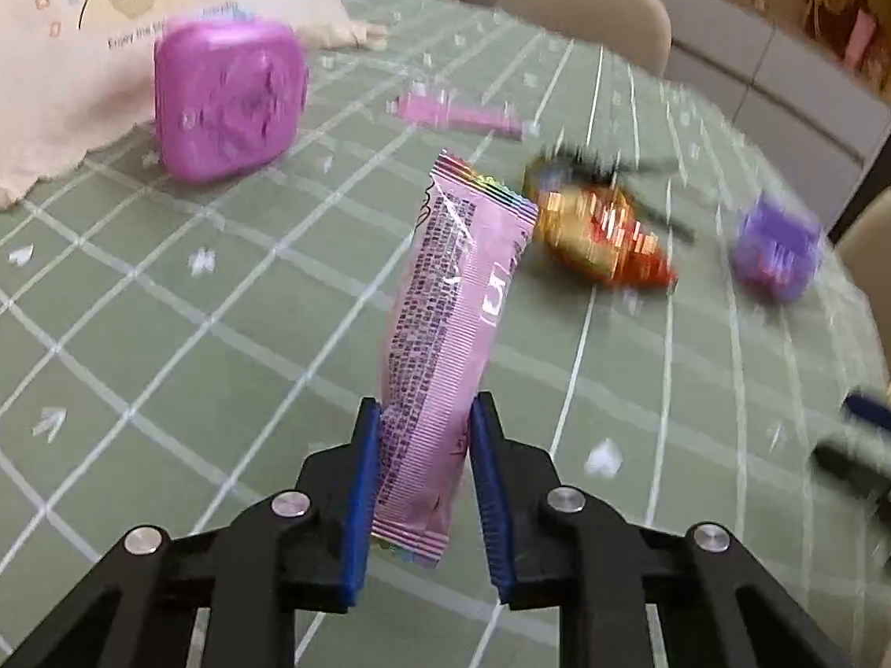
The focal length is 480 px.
**Question:** What's the actual width across the pink printed plastic wrapper @ (472, 233)?
**Answer:** about 1.0 inches

**Question:** How far from the camera would you say the pink printed plastic wrapper @ (472, 233) is?
**Answer:** about 5.2 inches

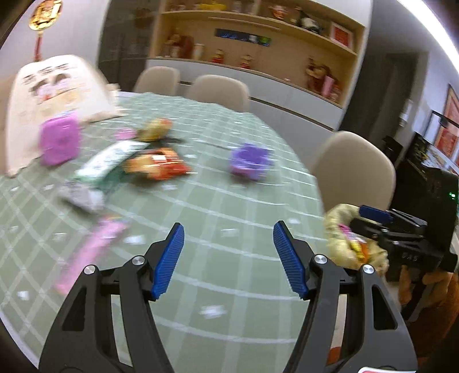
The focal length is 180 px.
**Question:** What's the actual width across the purple container @ (246, 165)?
**Answer:** about 2.6 inches

**Question:** How far from the camera would you say the purple container @ (246, 165) is?
**Answer:** about 11.2 inches

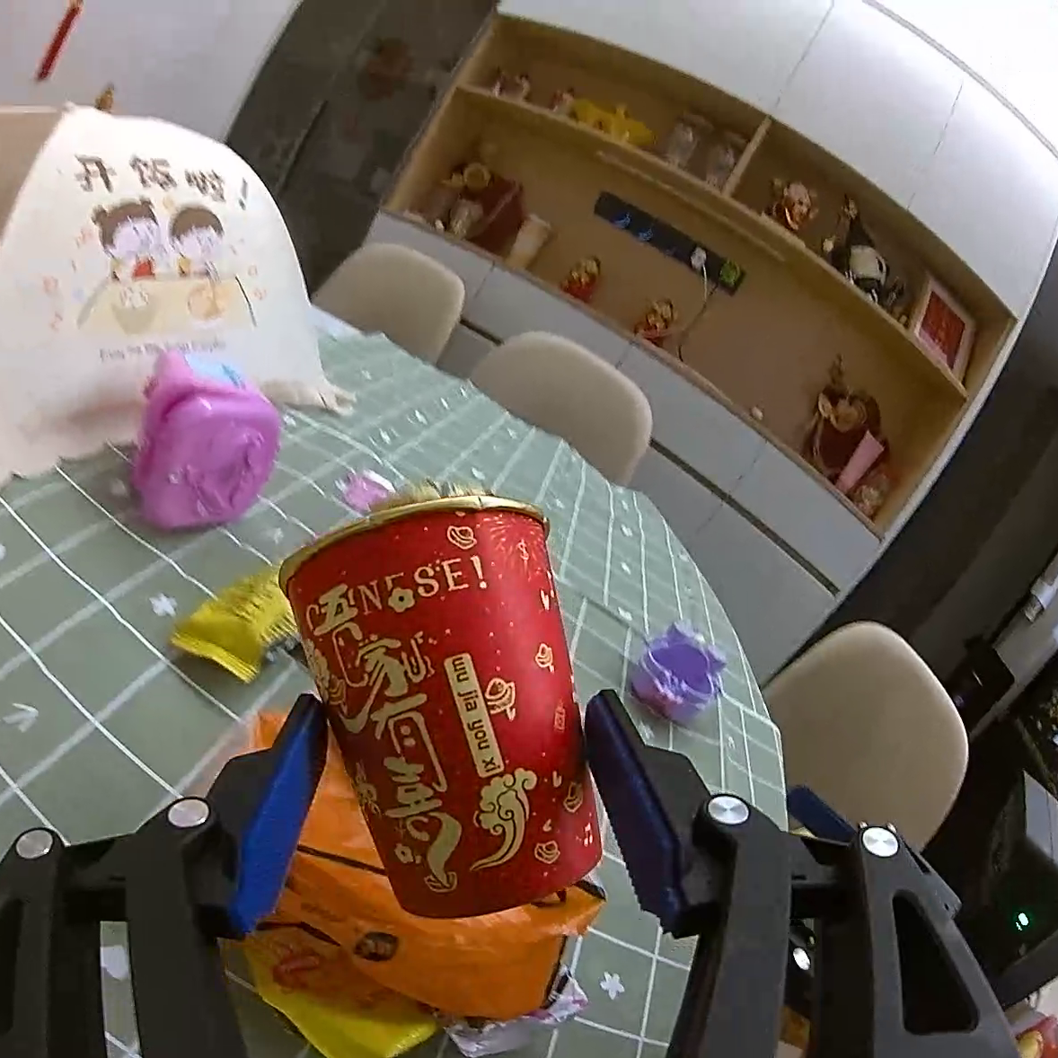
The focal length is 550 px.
**Question:** What's the actual width across the red paper cup?
**Answer:** about 2.0 inches

**Question:** How far from the camera would you say the red paper cup is?
**Answer:** about 3.9 inches

